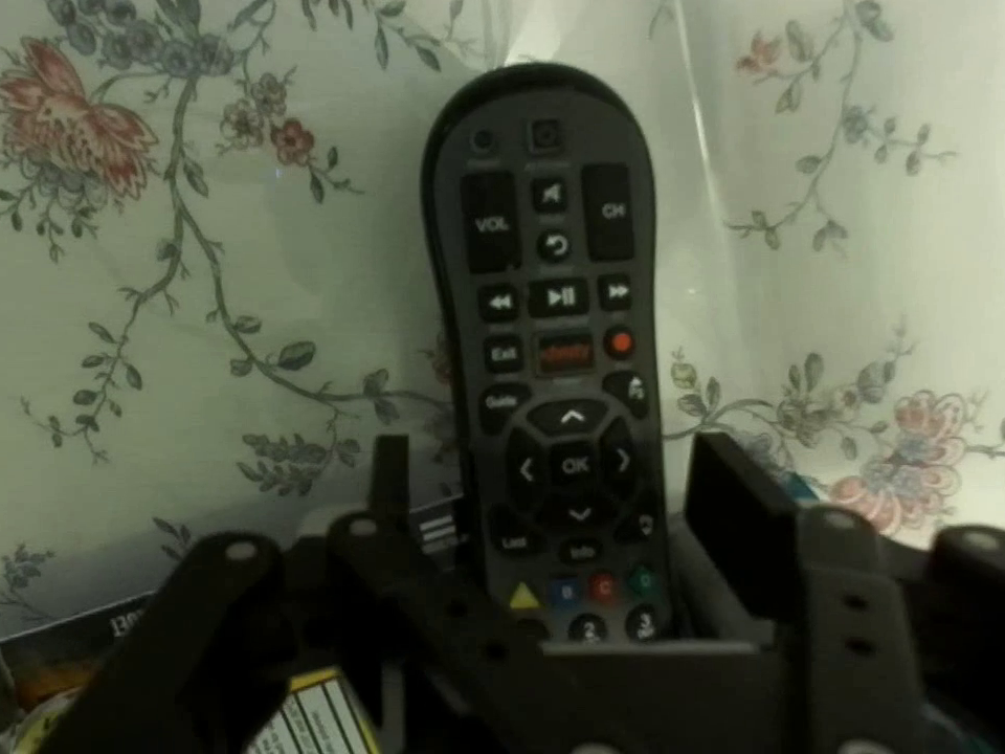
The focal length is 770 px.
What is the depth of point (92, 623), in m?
0.177
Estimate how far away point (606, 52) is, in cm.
18.4
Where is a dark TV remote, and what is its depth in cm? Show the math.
Pixel: (537, 160)
Endpoints: (455, 359), (655, 349)
Span in the image = sqrt((655 - 455)^2 + (359 - 349)^2) = 200 px
True span ≈ 4.5 cm
Distance = focal length * true span / span in the image = 770 * 4.5 / 200 = 17.3 cm
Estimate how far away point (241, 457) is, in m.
0.201
